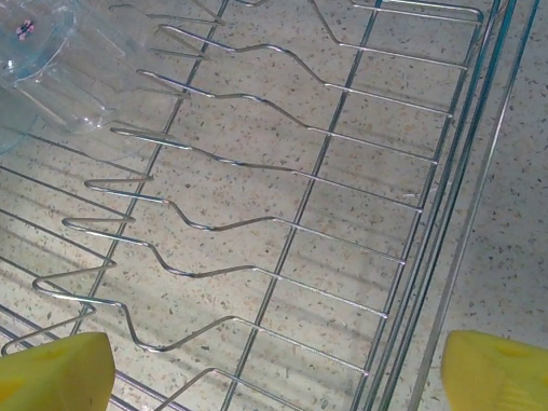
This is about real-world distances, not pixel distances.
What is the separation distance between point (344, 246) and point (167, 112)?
0.170 meters

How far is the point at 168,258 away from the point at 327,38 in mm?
194

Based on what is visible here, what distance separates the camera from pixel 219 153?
0.991ft

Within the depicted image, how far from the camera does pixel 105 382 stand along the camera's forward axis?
9.2cm

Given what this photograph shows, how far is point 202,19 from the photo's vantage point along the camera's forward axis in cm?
33.8

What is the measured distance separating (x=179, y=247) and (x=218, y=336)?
65 millimetres

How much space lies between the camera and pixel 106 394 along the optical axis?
0.092 metres

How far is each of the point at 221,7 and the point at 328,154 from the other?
0.158 m

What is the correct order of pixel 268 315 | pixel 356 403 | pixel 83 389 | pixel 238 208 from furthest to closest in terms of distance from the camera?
pixel 238 208 → pixel 268 315 → pixel 356 403 → pixel 83 389

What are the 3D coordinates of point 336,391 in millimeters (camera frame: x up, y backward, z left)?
(-105, -241, -35)

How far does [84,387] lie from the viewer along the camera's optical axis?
8.2cm

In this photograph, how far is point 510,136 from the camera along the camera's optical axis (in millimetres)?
253

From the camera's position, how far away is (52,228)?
0.322m

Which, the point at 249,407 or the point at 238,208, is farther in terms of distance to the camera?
the point at 238,208

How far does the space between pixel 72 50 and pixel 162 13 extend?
0.515ft

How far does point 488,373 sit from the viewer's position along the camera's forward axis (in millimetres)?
76

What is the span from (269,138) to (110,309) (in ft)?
0.530

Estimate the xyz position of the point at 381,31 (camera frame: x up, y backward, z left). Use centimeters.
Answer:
(12.2, -29.4, -7.6)

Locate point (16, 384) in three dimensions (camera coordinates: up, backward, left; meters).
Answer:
(-0.030, -0.070, 0.043)

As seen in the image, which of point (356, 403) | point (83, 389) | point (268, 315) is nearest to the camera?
point (83, 389)

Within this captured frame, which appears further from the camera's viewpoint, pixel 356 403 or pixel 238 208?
pixel 238 208

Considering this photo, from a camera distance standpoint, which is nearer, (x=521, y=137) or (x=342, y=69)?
(x=521, y=137)

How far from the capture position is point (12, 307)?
1.025 feet
